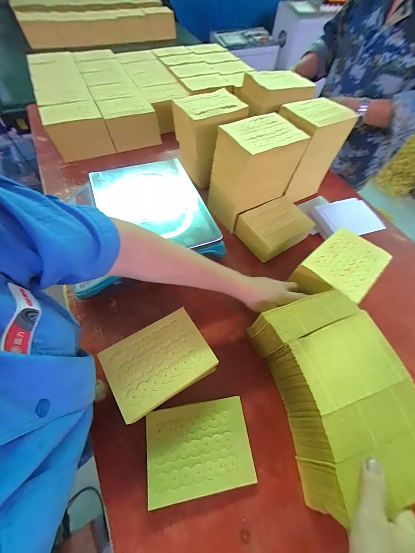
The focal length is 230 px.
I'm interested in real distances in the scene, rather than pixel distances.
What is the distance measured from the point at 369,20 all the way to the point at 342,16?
0.430ft

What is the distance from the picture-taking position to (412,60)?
0.675m

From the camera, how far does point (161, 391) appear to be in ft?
1.142

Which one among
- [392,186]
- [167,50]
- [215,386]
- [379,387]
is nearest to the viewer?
[379,387]

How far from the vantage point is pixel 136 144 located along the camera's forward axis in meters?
0.757

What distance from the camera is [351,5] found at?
791 mm

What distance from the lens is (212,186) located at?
59.9 centimetres

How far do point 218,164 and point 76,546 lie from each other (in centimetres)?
128.9

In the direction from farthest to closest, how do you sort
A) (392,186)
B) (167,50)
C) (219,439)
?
(392,186)
(167,50)
(219,439)

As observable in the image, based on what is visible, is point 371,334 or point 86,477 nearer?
point 371,334

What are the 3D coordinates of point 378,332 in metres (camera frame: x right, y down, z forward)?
(0.284, 0.093, 0.374)

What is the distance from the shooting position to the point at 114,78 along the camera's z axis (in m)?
0.799

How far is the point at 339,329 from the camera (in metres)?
0.369

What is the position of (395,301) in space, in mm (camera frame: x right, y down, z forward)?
(451, 60, 540)

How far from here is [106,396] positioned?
1.300 feet

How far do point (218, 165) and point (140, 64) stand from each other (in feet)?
2.422

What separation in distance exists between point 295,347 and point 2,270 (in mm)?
373

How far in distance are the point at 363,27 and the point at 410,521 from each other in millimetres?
1266

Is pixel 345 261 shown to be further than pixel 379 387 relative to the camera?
Yes

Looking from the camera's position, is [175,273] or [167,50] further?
[167,50]

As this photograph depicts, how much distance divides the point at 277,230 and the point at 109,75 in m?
0.838

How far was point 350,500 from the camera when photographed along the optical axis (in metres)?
0.259

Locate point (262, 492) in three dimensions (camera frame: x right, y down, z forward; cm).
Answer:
(8.5, 33.2, 34.6)
